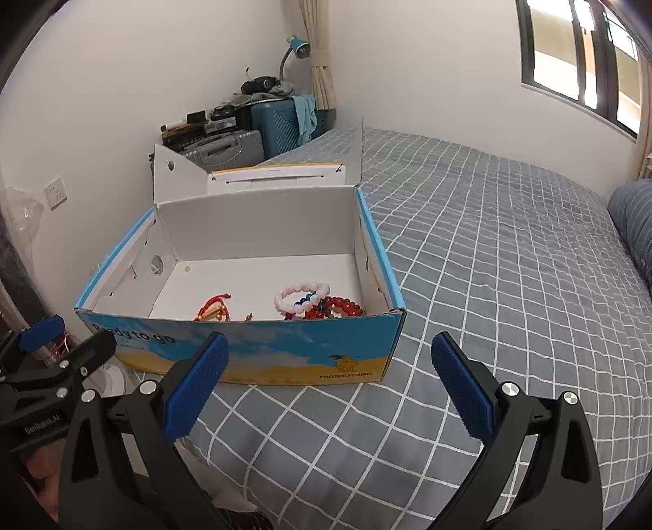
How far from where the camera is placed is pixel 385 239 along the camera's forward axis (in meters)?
0.45

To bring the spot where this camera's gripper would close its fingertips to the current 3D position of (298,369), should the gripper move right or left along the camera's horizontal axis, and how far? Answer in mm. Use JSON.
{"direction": "left", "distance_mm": 33}

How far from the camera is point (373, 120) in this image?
116.4 cm

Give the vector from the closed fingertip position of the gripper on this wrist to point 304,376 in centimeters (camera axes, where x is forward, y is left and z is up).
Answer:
(9.6, 2.9, -7.1)

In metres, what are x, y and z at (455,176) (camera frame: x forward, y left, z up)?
(0.781, -0.438, 0.316)

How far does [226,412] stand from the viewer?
0.690ft

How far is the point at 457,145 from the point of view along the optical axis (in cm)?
98.1

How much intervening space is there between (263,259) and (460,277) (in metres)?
0.32

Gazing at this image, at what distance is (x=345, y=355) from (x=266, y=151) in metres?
1.05

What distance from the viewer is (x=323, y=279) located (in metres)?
0.37

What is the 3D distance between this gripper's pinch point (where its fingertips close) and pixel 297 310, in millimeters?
183

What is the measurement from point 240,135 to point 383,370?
98.9 cm

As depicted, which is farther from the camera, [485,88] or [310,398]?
[485,88]

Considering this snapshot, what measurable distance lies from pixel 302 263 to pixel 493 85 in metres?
1.17

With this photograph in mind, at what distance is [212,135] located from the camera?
0.85 m

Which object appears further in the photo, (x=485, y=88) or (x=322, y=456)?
(x=485, y=88)

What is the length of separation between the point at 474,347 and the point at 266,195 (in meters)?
0.35

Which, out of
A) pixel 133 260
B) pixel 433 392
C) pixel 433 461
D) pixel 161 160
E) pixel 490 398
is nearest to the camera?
pixel 490 398

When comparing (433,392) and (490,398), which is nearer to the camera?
(490,398)

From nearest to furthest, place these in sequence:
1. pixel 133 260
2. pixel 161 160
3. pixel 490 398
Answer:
pixel 490 398, pixel 133 260, pixel 161 160

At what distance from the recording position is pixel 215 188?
555 millimetres

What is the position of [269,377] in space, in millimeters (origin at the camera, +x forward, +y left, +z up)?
(226, 63, -111)

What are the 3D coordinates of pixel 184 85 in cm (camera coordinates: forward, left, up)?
(72.7, 63.9, 77.2)

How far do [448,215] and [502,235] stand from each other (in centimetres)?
14.4

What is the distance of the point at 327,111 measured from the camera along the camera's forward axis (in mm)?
1233

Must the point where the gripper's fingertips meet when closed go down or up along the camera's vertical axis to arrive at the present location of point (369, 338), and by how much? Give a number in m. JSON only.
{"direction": "down", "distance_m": 0.021}

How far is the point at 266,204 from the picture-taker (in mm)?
355
